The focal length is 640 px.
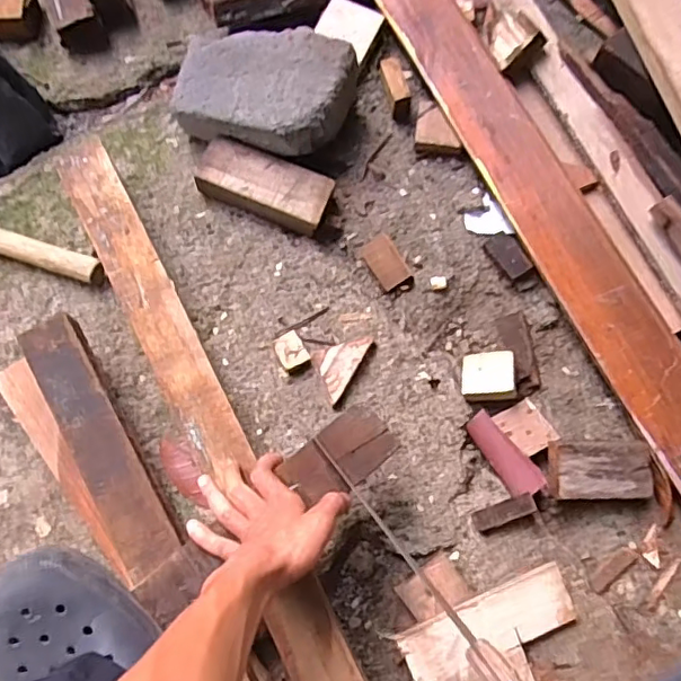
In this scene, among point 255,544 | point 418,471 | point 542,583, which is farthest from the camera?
point 418,471

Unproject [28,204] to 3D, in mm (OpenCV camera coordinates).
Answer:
(-385, -168, 795)

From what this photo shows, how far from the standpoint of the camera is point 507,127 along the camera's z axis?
759mm

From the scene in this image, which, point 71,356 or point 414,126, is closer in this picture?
point 71,356

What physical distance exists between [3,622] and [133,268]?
351 millimetres

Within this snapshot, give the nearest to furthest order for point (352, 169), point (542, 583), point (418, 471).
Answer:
point (542, 583)
point (418, 471)
point (352, 169)

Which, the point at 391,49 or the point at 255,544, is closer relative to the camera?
the point at 255,544

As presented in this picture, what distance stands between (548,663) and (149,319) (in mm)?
540

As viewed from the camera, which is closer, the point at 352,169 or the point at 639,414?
the point at 639,414

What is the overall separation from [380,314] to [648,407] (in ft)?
1.008

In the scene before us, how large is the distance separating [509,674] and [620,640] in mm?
294

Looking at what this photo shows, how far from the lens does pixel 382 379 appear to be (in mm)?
731

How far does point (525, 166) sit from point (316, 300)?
0.949ft

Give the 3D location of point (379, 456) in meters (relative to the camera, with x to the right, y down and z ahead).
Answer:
(0.036, 0.105, 0.587)

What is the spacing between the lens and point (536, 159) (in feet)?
2.441

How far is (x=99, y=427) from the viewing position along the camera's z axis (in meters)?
0.637

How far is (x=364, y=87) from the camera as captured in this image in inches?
32.31

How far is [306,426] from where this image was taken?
2.356 ft

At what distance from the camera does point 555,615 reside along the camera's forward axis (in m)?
0.647

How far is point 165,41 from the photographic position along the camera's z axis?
0.856 meters

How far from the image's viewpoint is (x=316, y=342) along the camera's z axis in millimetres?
740

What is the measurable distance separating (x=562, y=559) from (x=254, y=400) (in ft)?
1.226

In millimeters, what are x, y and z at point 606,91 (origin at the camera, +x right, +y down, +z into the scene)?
(307, -287, 743)
